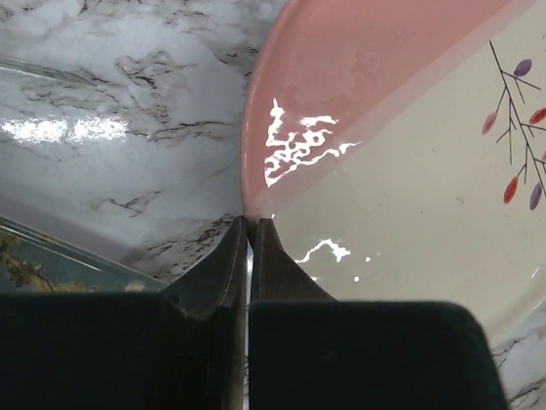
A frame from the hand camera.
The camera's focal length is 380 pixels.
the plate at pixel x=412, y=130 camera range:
18.1 cm
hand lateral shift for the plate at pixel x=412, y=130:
right by 7.3 cm
